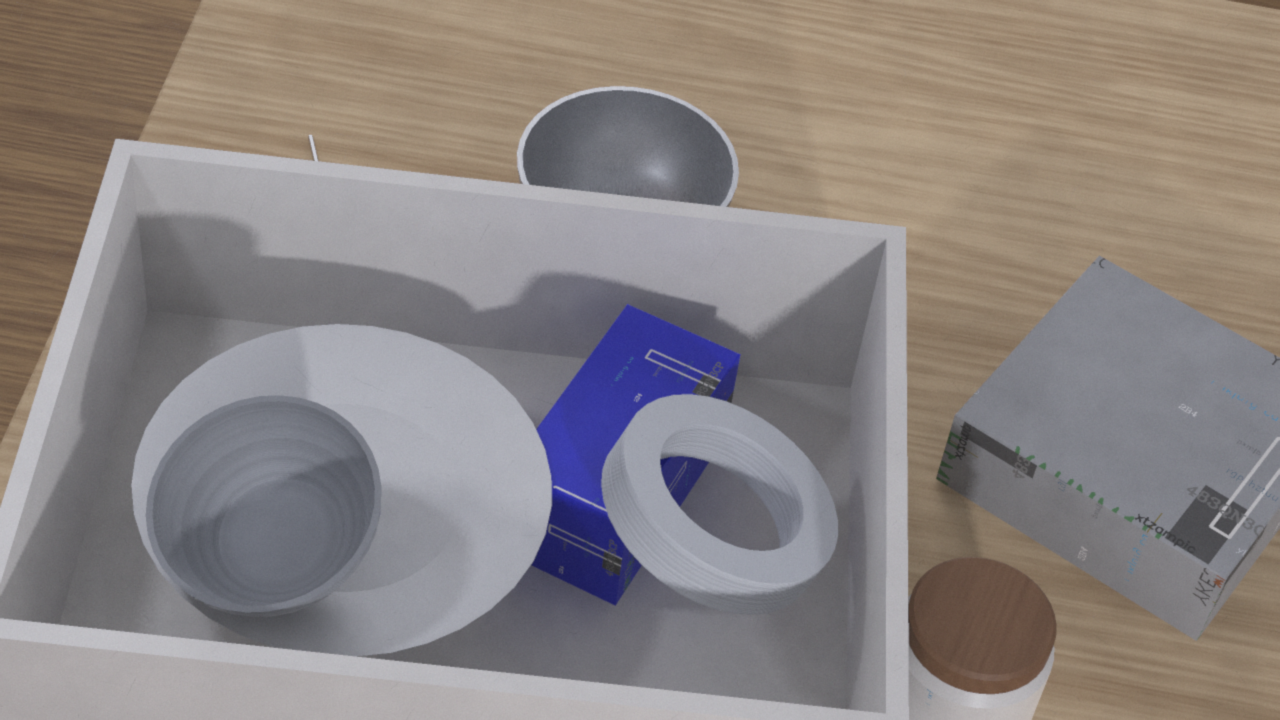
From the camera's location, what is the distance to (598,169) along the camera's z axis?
135.2 centimetres

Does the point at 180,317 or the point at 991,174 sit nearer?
the point at 180,317

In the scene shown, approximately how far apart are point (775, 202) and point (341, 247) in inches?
10.91

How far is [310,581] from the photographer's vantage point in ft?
3.487

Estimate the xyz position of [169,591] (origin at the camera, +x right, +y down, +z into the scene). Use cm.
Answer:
(-22.9, 11.3, 114.7)

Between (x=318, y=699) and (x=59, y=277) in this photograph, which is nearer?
(x=318, y=699)

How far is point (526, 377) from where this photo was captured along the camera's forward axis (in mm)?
1255

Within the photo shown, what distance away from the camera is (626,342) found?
1.186m

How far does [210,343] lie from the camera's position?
1251mm

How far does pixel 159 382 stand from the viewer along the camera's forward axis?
1.231m

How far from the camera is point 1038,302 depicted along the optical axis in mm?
1328

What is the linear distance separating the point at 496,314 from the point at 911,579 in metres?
0.258

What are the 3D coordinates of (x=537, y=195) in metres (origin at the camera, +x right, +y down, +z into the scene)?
(-0.051, -0.083, 1.180)

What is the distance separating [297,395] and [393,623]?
144 mm

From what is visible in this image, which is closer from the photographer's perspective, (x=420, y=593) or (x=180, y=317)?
(x=420, y=593)

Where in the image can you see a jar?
(978, 642)

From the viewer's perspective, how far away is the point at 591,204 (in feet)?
3.870

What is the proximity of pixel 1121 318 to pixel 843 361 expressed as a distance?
0.149 m
